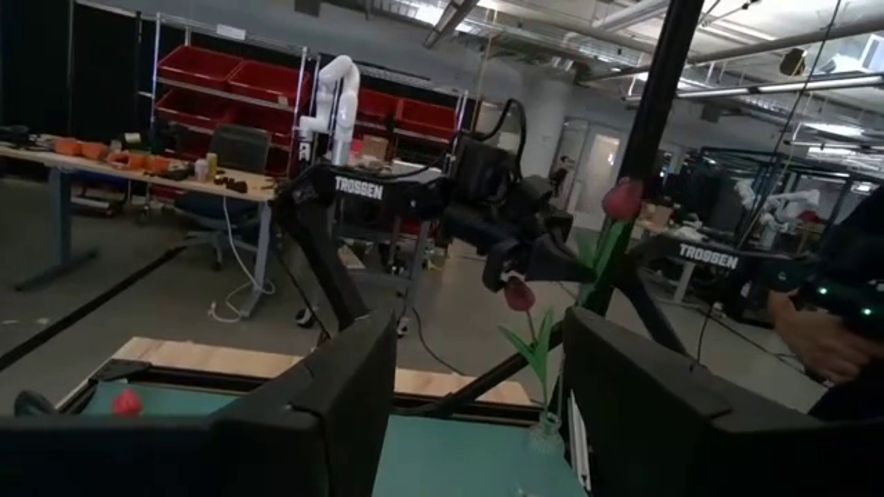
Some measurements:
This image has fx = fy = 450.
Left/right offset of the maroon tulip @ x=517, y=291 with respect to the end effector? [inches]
2.9 inches right.
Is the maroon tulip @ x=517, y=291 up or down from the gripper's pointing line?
Down.
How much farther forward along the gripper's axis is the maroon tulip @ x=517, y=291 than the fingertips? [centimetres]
38.8 centimetres.
